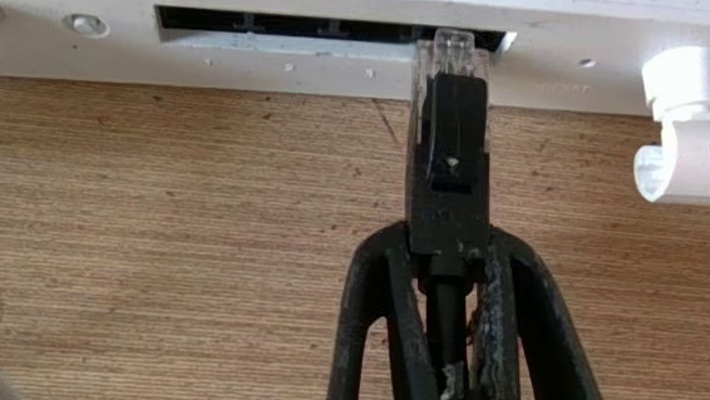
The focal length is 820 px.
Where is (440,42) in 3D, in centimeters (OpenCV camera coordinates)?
(1.4, -2.4, 12.9)

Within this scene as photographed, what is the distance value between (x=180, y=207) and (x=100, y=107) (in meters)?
0.024

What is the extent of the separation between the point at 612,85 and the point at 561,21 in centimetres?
2.7

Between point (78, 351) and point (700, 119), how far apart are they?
10.9cm

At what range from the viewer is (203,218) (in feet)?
0.475

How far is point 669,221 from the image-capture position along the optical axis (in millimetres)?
156

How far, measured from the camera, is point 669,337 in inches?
5.83

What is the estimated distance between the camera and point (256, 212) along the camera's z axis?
14.6cm

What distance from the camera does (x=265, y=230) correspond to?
5.72 inches

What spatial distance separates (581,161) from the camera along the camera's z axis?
0.519 feet

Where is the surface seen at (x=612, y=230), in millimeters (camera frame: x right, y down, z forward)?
(49, 6, 154)

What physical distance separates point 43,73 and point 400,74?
0.206ft

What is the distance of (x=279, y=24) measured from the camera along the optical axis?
136 millimetres

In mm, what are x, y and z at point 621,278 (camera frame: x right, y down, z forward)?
(50, 15, 151)

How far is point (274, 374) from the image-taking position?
137 mm

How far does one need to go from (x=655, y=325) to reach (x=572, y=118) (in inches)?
1.70

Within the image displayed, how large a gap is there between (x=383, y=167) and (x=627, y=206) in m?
0.048

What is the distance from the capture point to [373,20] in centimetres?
12.8
